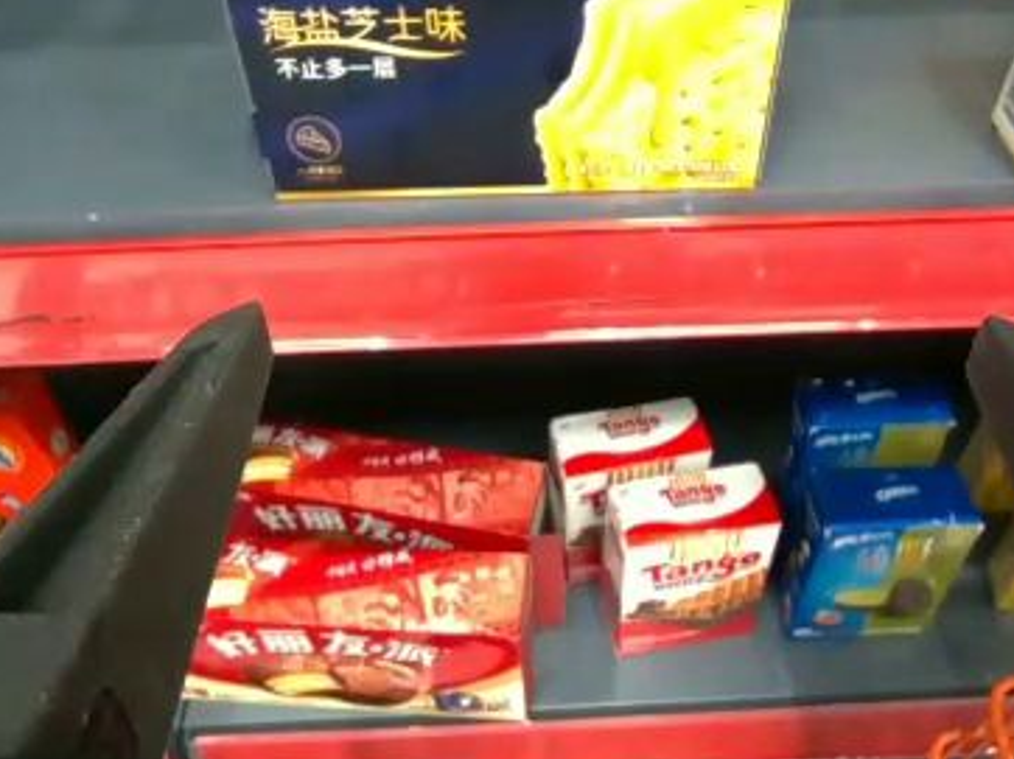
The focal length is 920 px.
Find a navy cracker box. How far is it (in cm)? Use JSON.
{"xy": [497, 18], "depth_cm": 26.9}
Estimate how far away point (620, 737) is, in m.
0.58
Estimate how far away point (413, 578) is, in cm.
52.1
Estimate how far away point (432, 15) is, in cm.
26.6
